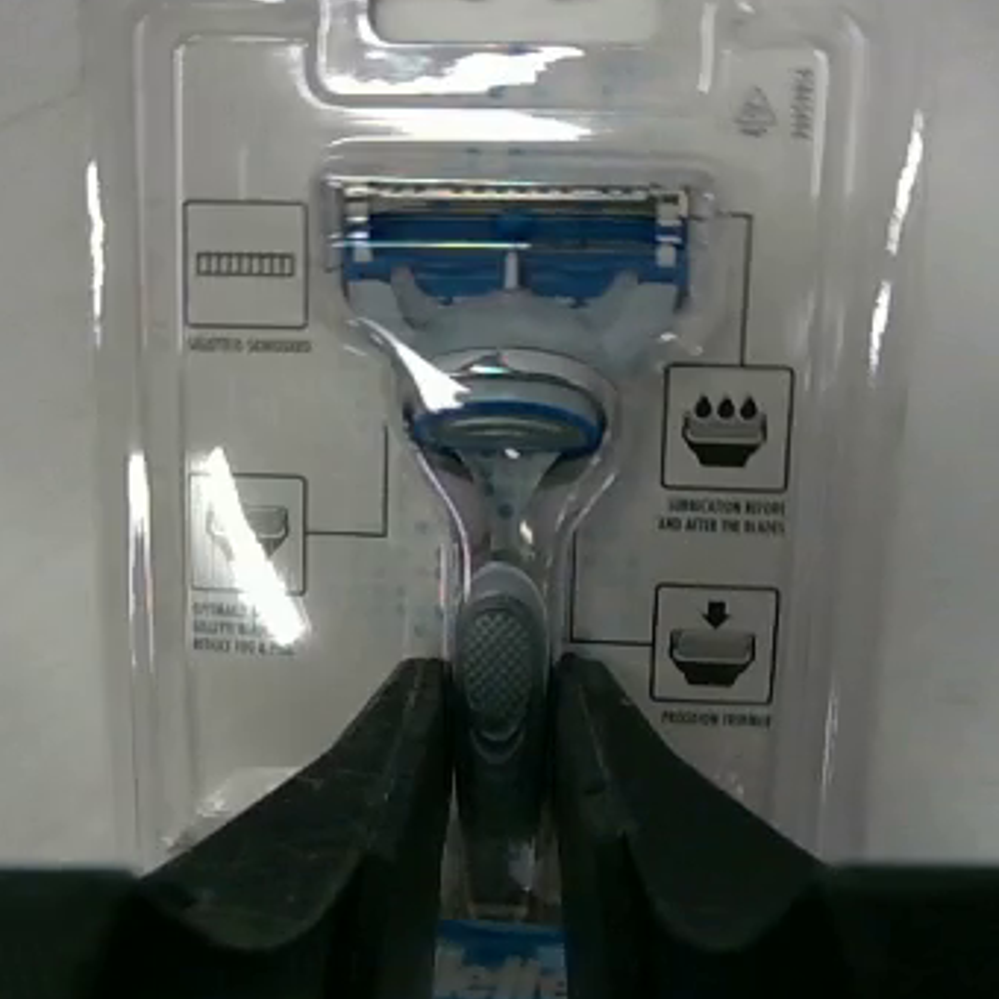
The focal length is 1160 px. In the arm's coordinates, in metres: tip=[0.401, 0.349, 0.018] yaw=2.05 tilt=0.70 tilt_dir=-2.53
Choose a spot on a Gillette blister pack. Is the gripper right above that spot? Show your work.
Gillette blister pack: at (503, 248)
Spot straight below the gripper: (479, 661)
Gap right in the picture ≈ 0.003 m
Gap up in the picture ≈ 0.052 m
Picture right, in the arm's axes = (cos(yaw), sin(yaw)) = (cos(2.05), sin(2.05)) = (-0.461, 0.887)
Picture up, in the arm's axes = (-sin(yaw), cos(yaw)) = (-0.887, -0.461)
Move = gap right * picture right + gap up * picture up = 0.003 * (-0.461, 0.887) + 0.052 * (-0.887, -0.461) = (-0.048, -0.021) m
Target = tip + move = (0.401, 0.349) + (-0.048, -0.021) = (0.353, 0.328) m
Distance to move = sqrt((-0.048)^2 + (-0.021)^2) = 0.052 m
Lined up (within 0.02 m)? 0.052 >= 0.02, so no
